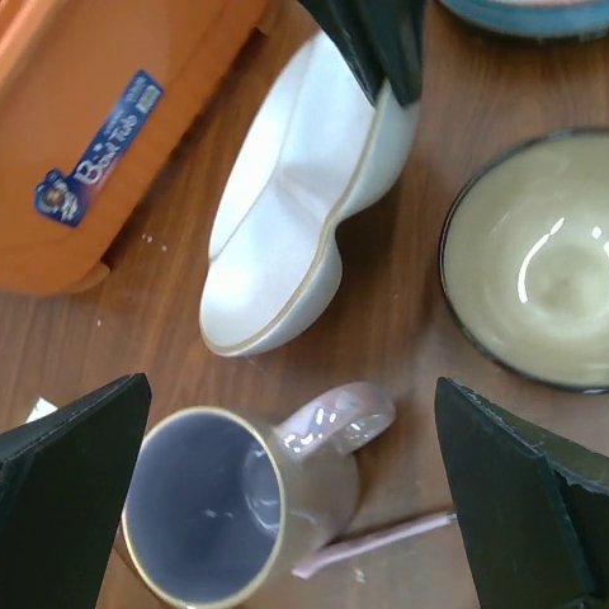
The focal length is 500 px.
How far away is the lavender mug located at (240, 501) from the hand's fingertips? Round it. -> About 19 centimeters.
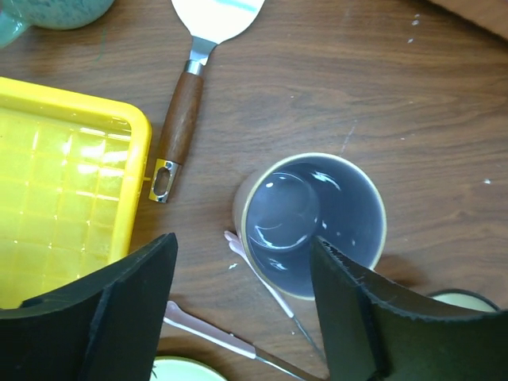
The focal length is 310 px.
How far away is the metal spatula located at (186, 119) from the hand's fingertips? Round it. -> About 15 centimeters.
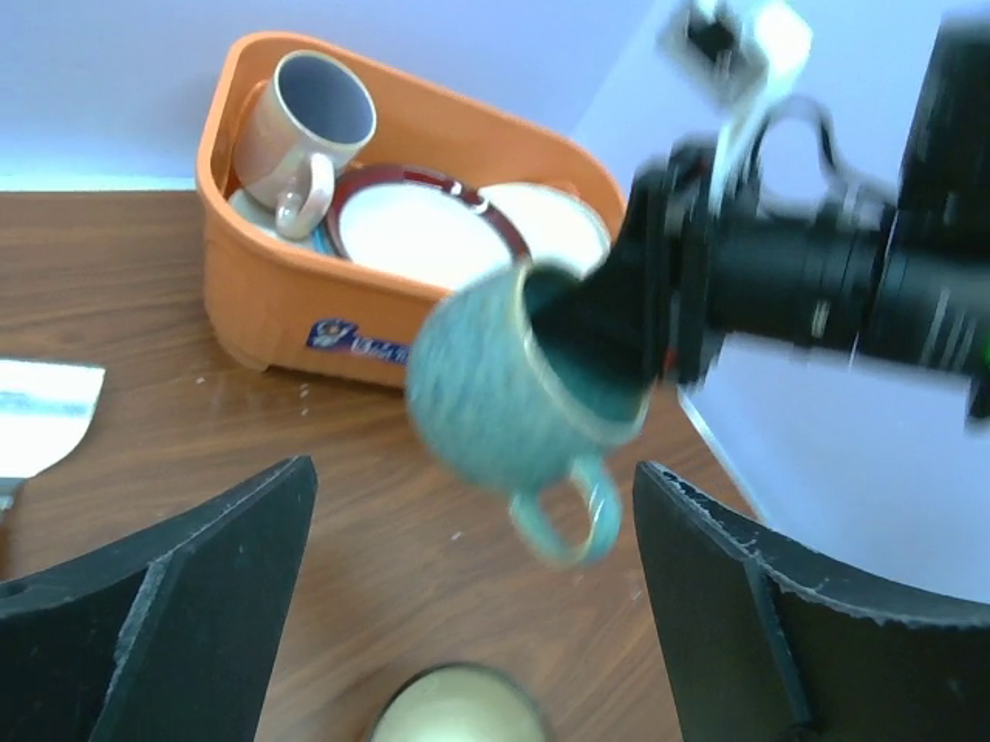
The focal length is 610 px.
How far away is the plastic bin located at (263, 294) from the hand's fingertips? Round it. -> About 33 centimeters.
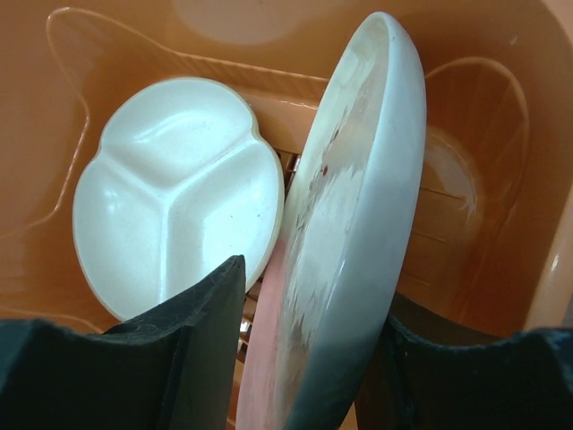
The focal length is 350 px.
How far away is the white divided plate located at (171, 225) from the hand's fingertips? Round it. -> About 17 centimeters.
